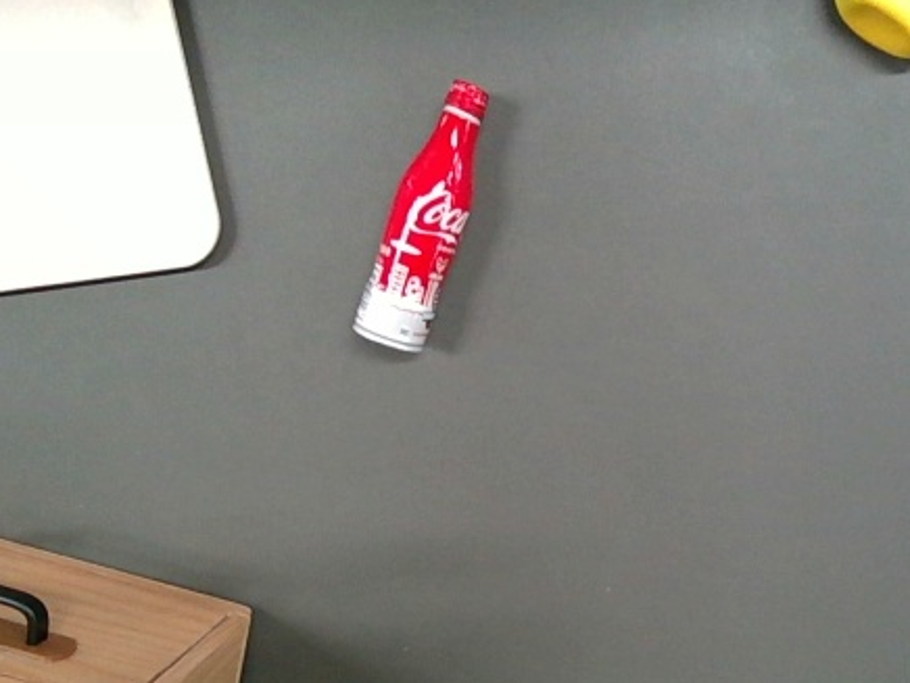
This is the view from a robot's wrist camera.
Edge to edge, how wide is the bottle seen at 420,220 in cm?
5 cm
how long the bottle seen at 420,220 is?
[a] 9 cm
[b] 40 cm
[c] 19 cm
c
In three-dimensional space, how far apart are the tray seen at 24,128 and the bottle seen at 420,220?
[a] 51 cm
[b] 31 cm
b
